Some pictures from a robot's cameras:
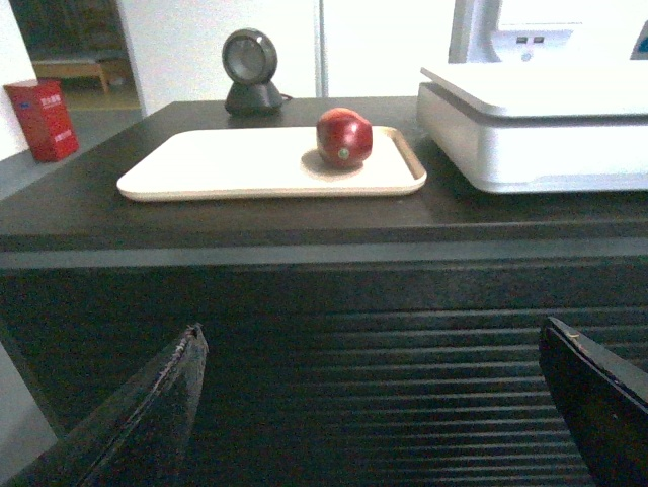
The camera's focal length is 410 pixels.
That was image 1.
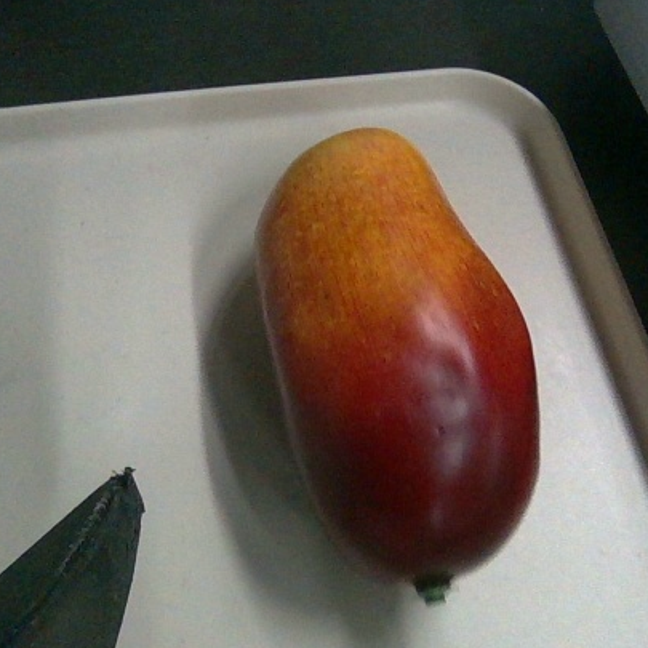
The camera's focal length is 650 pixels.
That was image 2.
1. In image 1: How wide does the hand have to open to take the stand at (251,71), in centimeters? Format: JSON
{"result_cm": 8.1}
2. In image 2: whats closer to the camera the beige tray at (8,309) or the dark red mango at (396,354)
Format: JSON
{"result": "dark red mango"}
